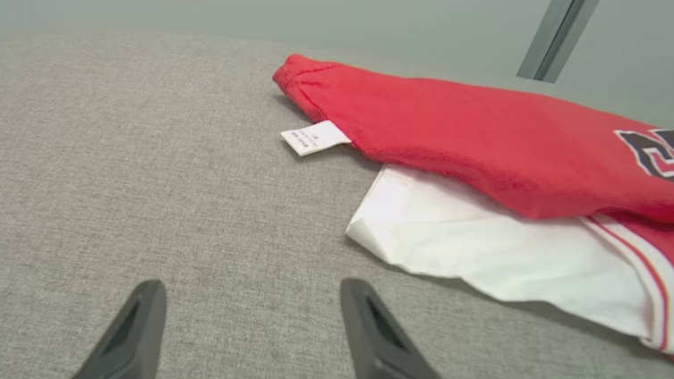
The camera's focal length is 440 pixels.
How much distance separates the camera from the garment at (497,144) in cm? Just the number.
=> 24.3
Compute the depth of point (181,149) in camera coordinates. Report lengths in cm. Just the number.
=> 23.4
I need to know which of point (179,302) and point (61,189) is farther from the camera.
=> point (61,189)
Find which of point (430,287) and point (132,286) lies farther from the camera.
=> point (430,287)
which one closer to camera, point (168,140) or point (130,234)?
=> point (130,234)
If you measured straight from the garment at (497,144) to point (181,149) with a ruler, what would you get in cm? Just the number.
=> 16.4
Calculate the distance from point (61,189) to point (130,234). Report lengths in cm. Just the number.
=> 4.9
